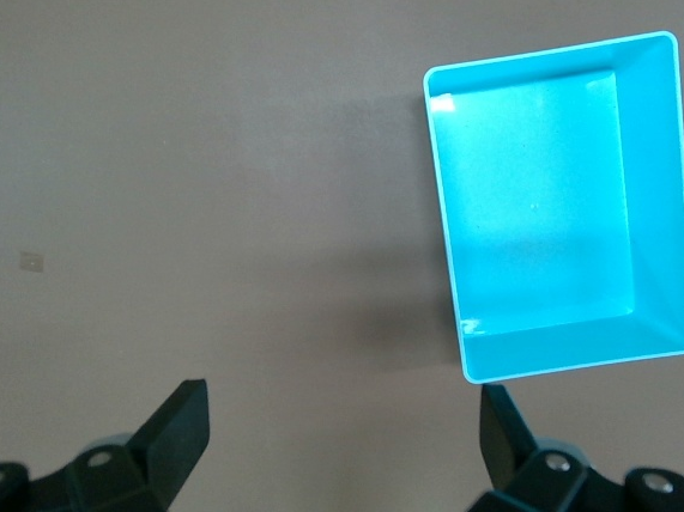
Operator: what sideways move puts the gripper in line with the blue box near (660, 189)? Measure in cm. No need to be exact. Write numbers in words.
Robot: Thirty-one centimetres right.
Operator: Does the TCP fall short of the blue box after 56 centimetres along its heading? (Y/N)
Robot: N.
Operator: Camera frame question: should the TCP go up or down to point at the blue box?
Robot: Up.
